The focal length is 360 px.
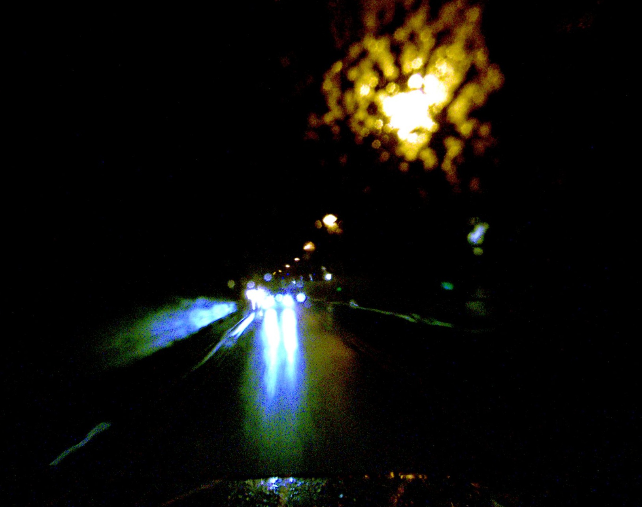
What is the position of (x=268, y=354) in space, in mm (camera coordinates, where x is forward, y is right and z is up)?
(9059, -1342, -2594)

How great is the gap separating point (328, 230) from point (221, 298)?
25.1ft

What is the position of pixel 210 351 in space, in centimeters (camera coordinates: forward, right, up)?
(894, -285, -251)

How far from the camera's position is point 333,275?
44.6m

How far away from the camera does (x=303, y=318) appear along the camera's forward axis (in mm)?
19506

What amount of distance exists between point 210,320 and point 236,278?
11.7 metres

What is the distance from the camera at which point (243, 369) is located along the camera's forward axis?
24.0 ft

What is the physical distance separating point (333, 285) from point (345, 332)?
104 ft

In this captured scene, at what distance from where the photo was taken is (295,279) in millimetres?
76781

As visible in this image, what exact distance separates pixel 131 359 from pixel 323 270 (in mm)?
42700

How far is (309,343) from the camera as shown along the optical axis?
10778 mm

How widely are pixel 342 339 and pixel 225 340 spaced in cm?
368

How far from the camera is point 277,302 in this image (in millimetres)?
28600

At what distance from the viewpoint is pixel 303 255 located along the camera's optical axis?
37361mm

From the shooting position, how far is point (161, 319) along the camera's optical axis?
8.81 m

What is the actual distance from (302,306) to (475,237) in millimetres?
20726

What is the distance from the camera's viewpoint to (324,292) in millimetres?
49896

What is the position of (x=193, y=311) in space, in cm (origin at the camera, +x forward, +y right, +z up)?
(1197, -440, -197)
